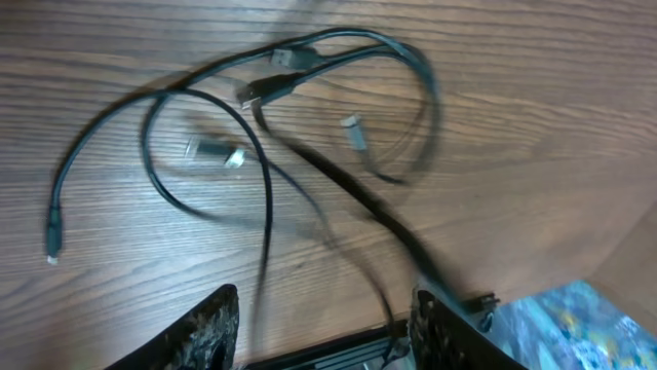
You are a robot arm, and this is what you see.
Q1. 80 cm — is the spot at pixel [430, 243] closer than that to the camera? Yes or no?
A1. yes

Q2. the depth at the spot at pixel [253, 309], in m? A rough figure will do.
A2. Looks like 0.37 m.

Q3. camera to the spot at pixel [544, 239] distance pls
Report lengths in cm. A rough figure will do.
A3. About 59 cm.

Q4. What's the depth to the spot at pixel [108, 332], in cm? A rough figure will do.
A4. Around 30 cm.

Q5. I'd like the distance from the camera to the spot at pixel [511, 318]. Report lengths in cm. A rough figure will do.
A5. That's 106 cm.

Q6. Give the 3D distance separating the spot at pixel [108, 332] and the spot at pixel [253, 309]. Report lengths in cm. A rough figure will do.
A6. Roughly 13 cm.

